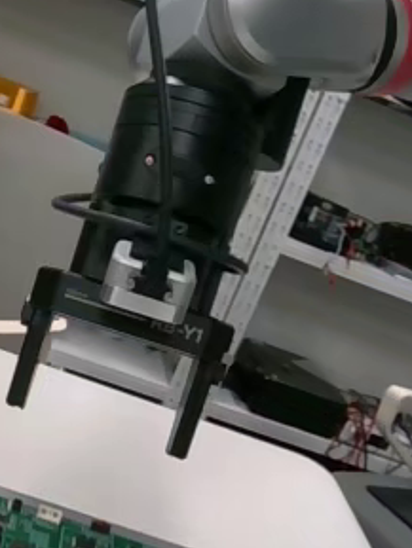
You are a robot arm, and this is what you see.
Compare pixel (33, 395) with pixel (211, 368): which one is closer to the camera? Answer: Pixel (211, 368).
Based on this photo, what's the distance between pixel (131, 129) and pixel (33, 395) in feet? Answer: Roughly 1.6 ft.
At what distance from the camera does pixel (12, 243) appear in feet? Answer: Roughly 4.6 ft.
